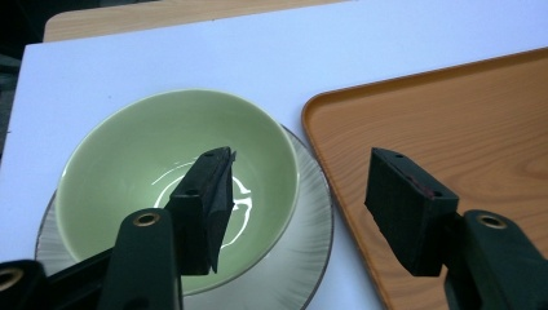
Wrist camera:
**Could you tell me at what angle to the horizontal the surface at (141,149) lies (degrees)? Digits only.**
68

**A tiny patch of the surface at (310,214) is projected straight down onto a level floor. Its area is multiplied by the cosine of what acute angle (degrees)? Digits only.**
48

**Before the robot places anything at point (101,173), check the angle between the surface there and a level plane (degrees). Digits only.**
71

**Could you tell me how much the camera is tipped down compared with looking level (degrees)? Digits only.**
58

